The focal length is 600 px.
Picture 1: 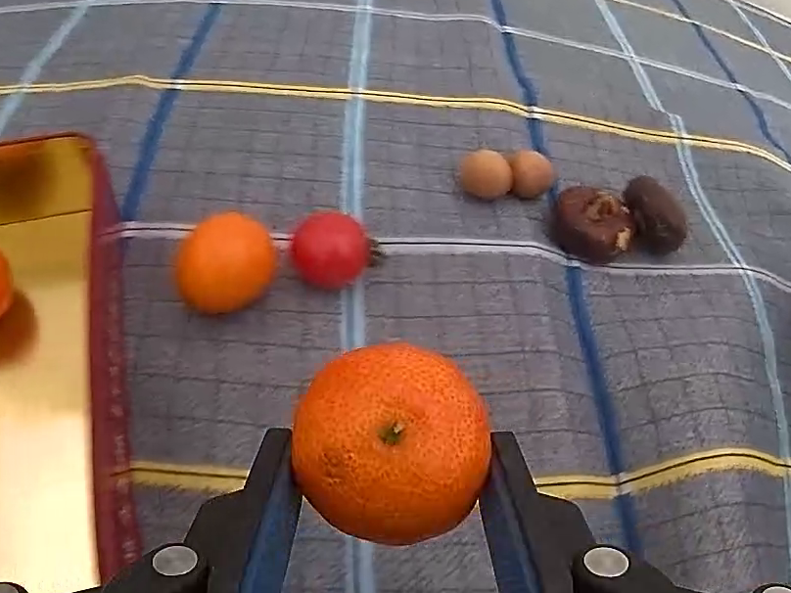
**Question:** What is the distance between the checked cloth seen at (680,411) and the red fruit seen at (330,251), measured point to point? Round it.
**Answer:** 6in.

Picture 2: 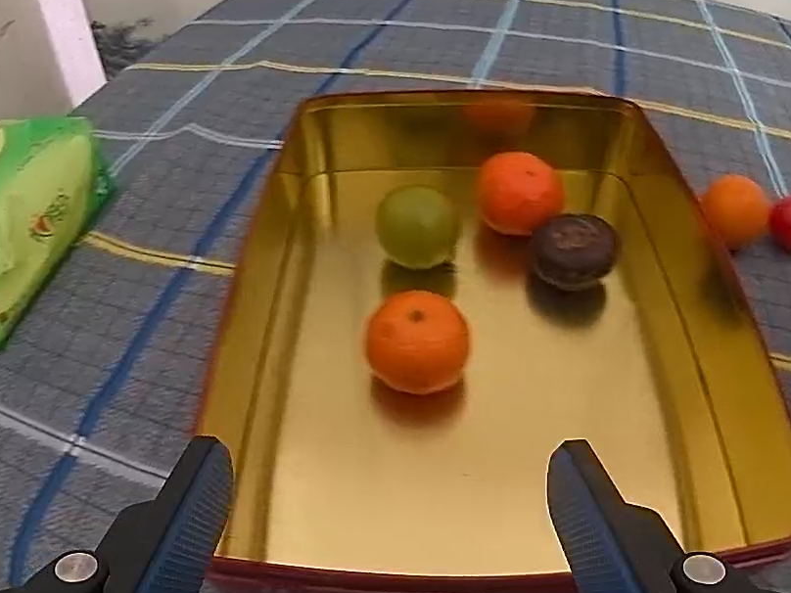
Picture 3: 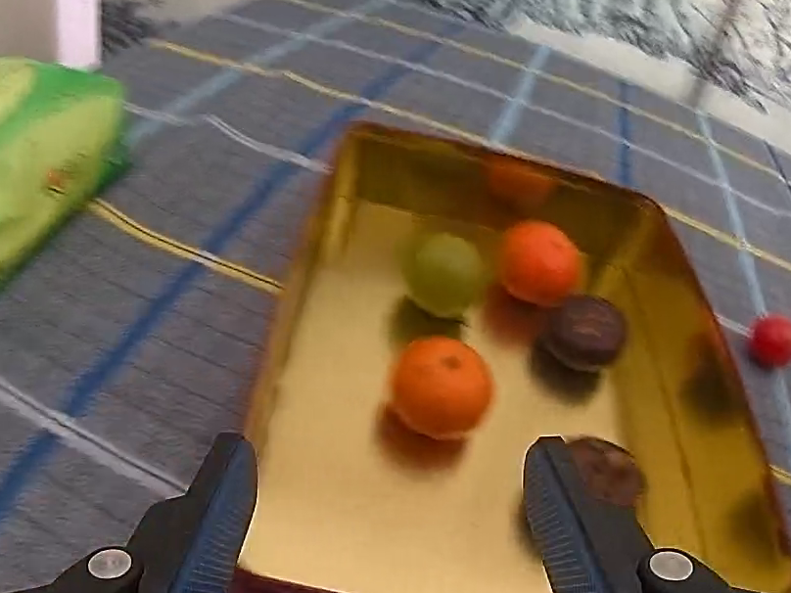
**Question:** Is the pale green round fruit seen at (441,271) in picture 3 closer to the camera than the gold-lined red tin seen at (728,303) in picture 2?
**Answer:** Nope.

